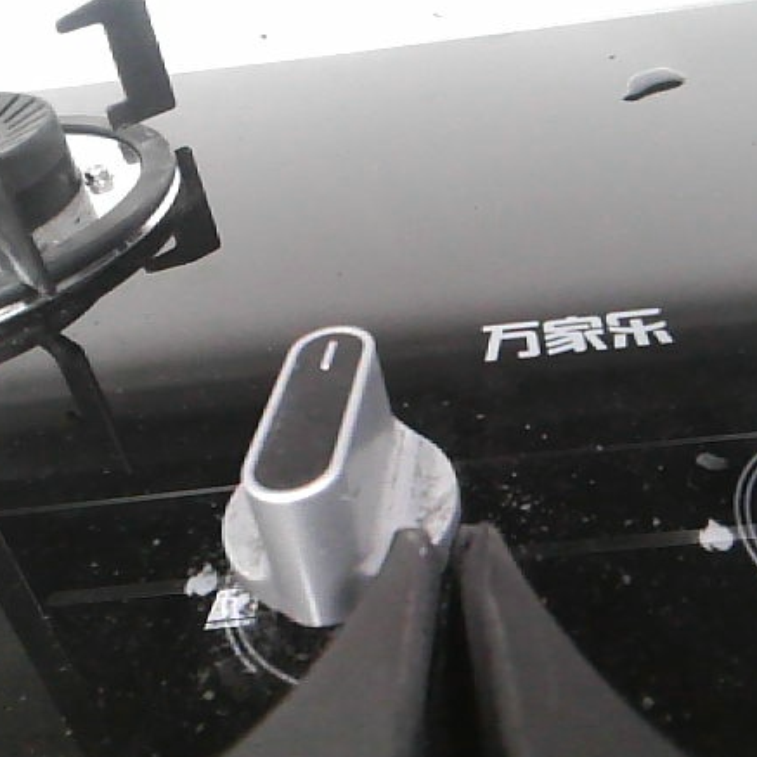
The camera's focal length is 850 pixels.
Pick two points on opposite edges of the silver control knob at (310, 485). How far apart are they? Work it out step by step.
True size ≈ 4.0 cm
Edge pixels: (222, 540), (409, 426)
Size in the image = √((409 - 222)² + (540 - 426)²) = 219 px
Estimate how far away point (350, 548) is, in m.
0.136
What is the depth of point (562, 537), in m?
0.166
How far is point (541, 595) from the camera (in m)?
0.153
